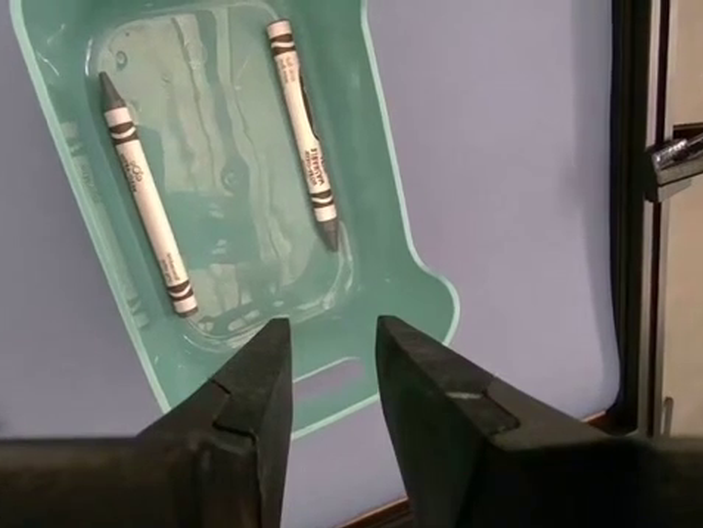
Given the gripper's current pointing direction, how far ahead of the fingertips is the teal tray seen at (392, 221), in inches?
about 3.2 in

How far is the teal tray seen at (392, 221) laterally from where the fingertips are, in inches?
1.2 in to the right

